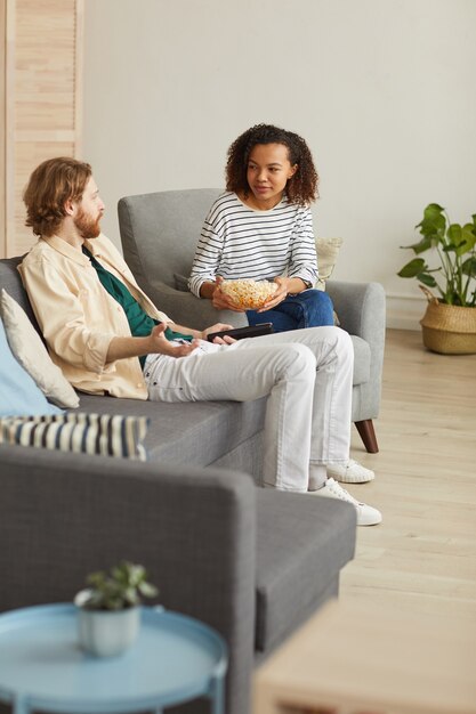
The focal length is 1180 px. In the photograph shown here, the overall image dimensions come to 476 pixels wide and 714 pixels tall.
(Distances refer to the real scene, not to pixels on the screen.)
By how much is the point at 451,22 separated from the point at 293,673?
5.49 metres

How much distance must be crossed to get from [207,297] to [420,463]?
996 millimetres

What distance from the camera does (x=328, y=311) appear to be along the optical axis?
3.89 metres

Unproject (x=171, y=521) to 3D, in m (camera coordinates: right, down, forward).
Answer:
(-0.11, 0.27, 1.93)

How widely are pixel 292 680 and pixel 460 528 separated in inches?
80.1

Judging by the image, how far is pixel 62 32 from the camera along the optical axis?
21.0 feet

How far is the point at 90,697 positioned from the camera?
1487mm

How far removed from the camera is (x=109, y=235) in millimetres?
7223

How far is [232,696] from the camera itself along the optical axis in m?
1.95

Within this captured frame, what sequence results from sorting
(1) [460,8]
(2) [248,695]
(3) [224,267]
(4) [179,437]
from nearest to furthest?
(2) [248,695] < (4) [179,437] < (3) [224,267] < (1) [460,8]

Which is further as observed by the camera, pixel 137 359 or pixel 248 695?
pixel 137 359

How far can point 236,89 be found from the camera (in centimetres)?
686

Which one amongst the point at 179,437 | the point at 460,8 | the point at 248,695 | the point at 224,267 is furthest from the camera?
the point at 460,8

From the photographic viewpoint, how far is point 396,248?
679 cm

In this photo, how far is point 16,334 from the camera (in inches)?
113

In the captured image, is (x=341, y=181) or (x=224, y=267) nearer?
(x=224, y=267)

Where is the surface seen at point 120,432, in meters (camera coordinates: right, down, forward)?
(-0.21, 0.13, 2.10)

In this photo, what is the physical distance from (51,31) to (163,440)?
409cm

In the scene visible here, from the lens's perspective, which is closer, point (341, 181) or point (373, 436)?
point (373, 436)

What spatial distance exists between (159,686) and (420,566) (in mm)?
1782

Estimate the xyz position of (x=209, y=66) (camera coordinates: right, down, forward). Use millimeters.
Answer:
(-166, -1686, 6871)

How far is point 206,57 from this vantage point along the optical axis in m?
6.86

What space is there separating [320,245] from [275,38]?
8.65 ft
